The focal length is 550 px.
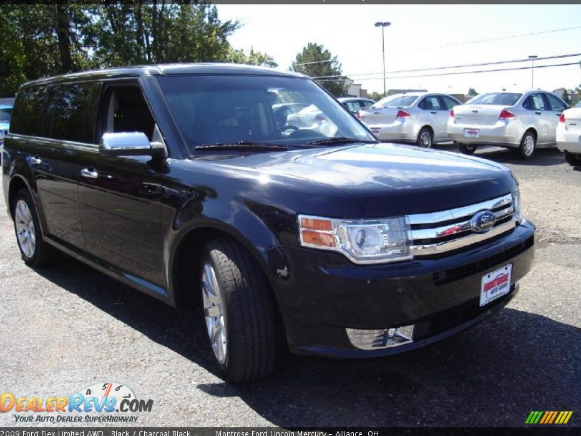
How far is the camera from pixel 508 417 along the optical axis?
8.86 ft

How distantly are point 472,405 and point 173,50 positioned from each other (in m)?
30.2

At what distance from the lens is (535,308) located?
4.04 metres

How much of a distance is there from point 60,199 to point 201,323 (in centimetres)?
160

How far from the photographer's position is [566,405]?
9.15 feet

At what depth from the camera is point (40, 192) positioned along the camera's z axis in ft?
15.8

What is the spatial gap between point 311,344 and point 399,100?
13.6 meters

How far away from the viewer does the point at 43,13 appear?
27915mm

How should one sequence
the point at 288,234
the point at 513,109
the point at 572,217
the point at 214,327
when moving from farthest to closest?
the point at 513,109
the point at 572,217
the point at 214,327
the point at 288,234

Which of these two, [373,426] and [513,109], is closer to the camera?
[373,426]

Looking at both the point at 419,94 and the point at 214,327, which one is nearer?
the point at 214,327

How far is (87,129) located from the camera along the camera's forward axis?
4242mm

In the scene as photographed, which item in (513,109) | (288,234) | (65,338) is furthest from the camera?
(513,109)

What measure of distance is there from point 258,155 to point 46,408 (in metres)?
1.81

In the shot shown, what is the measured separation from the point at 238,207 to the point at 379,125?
41.5ft

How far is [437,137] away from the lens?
1532 centimetres

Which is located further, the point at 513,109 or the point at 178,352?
the point at 513,109

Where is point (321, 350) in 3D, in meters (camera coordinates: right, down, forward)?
(0.15, 0.64, 2.66)

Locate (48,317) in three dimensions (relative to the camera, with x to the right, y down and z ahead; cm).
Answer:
(-180, 74, 412)

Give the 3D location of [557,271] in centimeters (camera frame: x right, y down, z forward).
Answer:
(235, 47, 487)

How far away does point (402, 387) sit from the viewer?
302cm

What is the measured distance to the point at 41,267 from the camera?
5.31 metres

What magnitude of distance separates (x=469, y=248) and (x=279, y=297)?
99 cm
